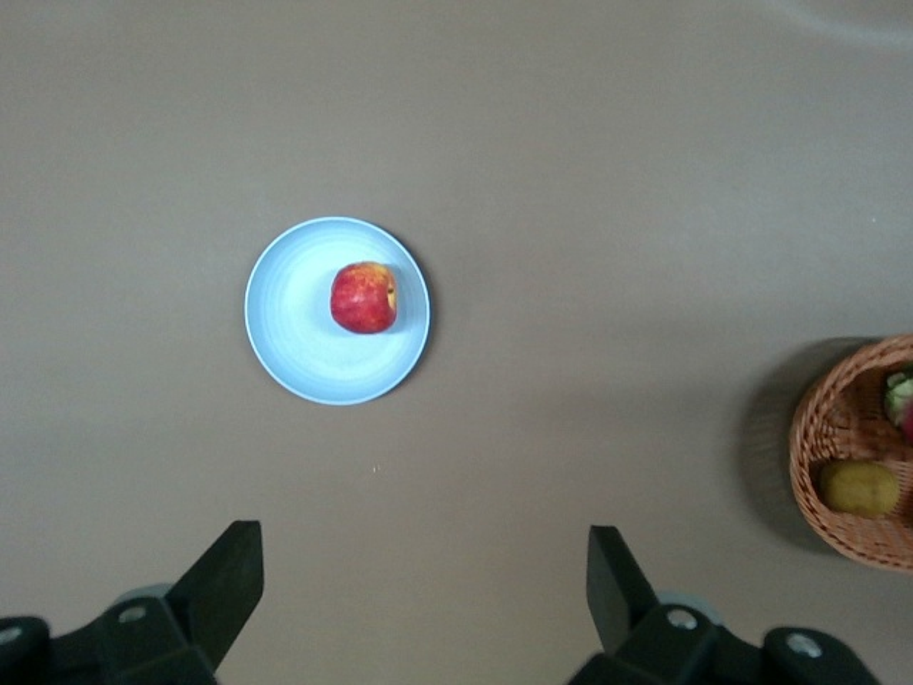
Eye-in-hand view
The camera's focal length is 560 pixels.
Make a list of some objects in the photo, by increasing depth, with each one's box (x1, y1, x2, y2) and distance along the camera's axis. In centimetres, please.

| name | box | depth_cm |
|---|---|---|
| red apple | [330, 261, 397, 334] | 53.5 |
| brown potato | [819, 461, 900, 518] | 55.0 |
| brown wicker basket | [790, 335, 913, 574] | 58.4 |
| blue plate | [245, 217, 431, 405] | 60.9 |

